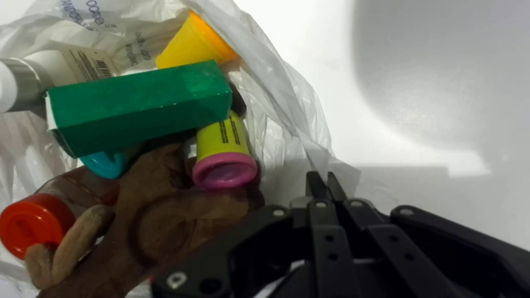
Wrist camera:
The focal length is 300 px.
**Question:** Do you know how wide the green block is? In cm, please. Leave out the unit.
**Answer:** 4.4

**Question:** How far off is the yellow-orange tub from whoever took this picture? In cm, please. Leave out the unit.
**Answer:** 22.4

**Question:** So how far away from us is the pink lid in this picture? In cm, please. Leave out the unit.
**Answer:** 22.3

